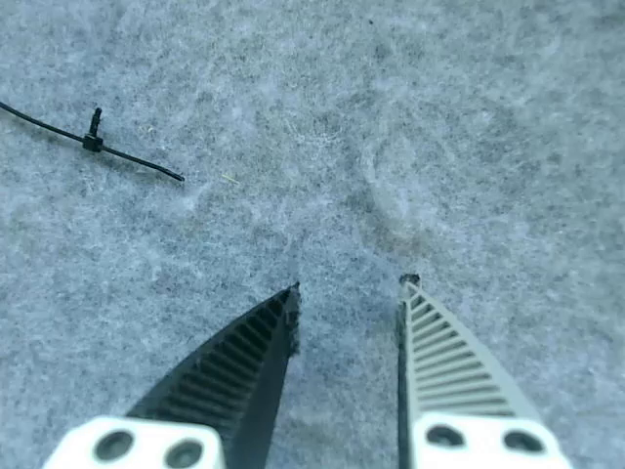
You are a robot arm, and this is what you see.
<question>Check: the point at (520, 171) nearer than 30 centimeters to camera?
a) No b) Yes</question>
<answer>b)</answer>
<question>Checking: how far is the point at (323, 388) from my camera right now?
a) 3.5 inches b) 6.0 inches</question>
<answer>b)</answer>
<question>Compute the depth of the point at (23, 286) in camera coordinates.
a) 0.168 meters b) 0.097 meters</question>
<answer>a)</answer>
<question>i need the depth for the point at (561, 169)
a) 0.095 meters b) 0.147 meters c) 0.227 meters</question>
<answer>b)</answer>
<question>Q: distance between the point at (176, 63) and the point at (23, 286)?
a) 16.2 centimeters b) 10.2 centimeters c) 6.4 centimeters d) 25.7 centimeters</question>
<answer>b)</answer>
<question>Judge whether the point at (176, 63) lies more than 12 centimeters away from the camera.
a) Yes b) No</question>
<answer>a)</answer>
